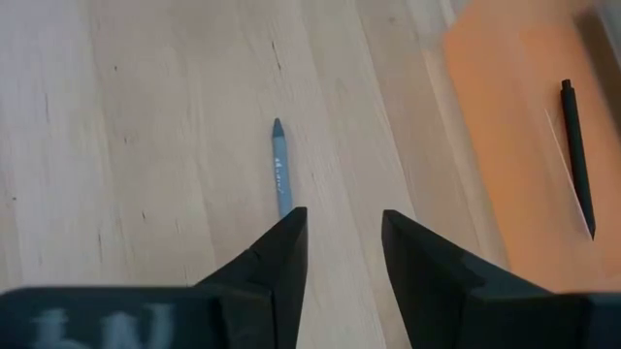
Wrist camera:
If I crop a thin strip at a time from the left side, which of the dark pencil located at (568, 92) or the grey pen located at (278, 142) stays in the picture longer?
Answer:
the dark pencil
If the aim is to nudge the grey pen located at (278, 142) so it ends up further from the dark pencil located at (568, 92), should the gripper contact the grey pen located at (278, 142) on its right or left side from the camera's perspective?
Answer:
right
